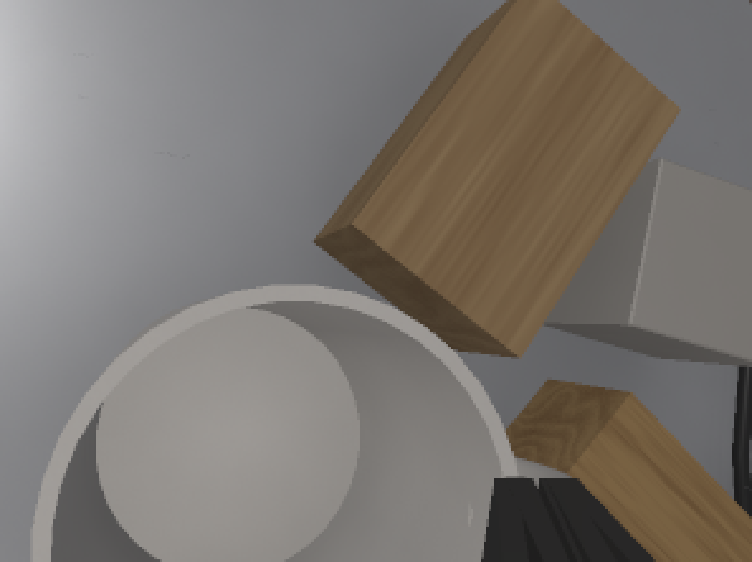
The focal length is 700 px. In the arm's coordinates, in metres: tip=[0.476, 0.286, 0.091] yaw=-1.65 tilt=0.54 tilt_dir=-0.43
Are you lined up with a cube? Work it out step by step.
Cube: at (687, 272)
Where the gripper would land: (299, 400)
Error right in the image ≈ 0.102 m
Error up in the image ≈ 0.040 m
Image right, in the arm's axes = (cos(yaw), sin(yaw)) = (cos(-1.65), sin(-1.65)) = (-0.079, -0.997)
Image up, in the arm's axes = (-sin(yaw), cos(yaw)) = (0.997, -0.079)
Move = error right × image right + error up × image up = 0.102 × (-0.079, -0.997) + 0.040 × (0.997, -0.079) = (0.032, -0.105) m
Target = tip + move = (0.476, 0.286) + (0.032, -0.105) = (0.508, 0.181) m
Distance to move = √(0.032² + (-0.105)²) = 0.110 m
Lined up (within 0.02 m)? 0.110 ≥ 0.02, so no
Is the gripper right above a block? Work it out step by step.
Block: at (502, 178)
Where the gripper would land: (299, 400)
Error right in the image ≈ 0.048 m
Error up in the image ≈ 0.065 m
Image right, in the arm's axes = (cos(yaw), sin(yaw)) = (cos(-1.65), sin(-1.65)) = (-0.079, -0.997)
Image up, in the arm's axes = (-sin(yaw), cos(yaw)) = (0.997, -0.079)
Move = error right × image right + error up × image up = 0.048 × (-0.079, -0.997) + 0.065 × (0.997, -0.079) = (0.061, -0.053) m
Target = tip + move = (0.476, 0.286) + (0.061, -0.053) = (0.537, 0.233) m
Distance to move = √(0.061² + (-0.053)²) = 0.081 m
Lined up (within 0.02 m)? 0.081 ≥ 0.02, so no
